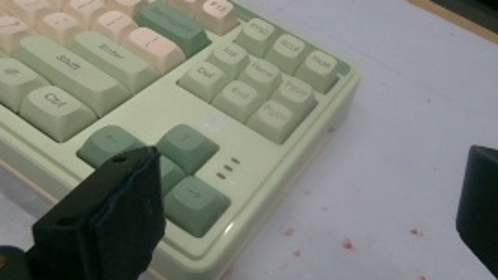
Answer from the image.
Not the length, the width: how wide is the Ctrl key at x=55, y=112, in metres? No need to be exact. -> 0.02m
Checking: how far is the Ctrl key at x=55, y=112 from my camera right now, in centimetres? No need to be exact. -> 15cm
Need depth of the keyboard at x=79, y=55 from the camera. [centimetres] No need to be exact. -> 18cm
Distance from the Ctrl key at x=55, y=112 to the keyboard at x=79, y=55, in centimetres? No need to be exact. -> 4cm
